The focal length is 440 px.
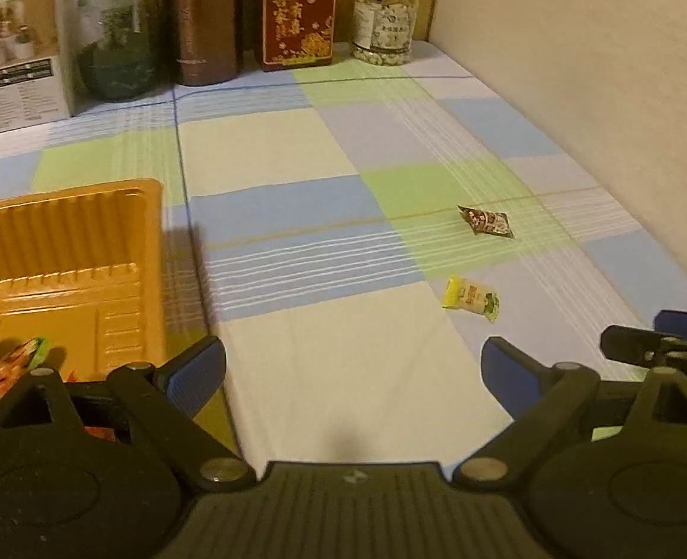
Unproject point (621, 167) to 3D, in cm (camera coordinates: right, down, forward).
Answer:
(33.4, -12.7, 44.8)

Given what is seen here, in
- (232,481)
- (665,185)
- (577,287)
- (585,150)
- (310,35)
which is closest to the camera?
(232,481)

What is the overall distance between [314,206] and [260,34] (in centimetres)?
31.3

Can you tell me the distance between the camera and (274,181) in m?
0.426

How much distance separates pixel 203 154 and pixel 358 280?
0.231m

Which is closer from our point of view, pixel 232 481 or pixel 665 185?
pixel 232 481

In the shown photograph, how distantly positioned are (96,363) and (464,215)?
33.9 centimetres

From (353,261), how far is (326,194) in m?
0.088

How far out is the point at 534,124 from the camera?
559 millimetres

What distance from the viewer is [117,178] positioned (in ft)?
1.350

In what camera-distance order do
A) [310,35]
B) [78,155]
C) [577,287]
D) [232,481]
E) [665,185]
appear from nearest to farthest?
[232,481], [577,287], [665,185], [78,155], [310,35]

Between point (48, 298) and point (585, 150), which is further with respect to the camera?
point (585, 150)

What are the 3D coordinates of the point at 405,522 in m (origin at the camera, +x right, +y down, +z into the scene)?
(0.008, 0.033, 0.053)

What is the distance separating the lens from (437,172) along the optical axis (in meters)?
0.459

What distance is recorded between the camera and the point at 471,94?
60.1 centimetres

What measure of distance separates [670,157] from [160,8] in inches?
26.01

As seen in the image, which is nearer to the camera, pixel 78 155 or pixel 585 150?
pixel 78 155

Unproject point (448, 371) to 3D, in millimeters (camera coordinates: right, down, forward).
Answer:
(73, 66, 304)

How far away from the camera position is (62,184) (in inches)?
15.66

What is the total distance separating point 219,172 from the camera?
16.96 inches

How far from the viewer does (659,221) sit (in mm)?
414

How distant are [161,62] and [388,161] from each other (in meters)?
0.353

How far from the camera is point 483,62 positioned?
0.624 metres
